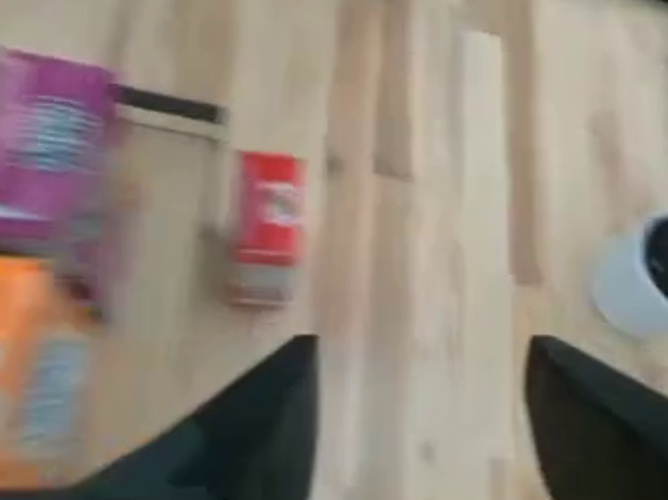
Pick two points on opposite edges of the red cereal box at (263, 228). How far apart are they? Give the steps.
True size ≈ 4.0 cm
Edge pixels: (234, 228), (300, 228)
Size in the image = 300 − 234 = 66 px
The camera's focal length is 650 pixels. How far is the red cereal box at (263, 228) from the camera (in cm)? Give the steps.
Depth = focal length × true size ÷ size in the image = 650 × 4.0 ÷ 66 = 39.4 cm
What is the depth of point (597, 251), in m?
0.611
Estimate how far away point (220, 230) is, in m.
0.525
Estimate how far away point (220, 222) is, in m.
0.527
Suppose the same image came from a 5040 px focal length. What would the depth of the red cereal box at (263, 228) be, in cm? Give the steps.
Depth = focal length × true size ÷ size in the image = 5040 × 4.0 ÷ 66 = 305.5 cm
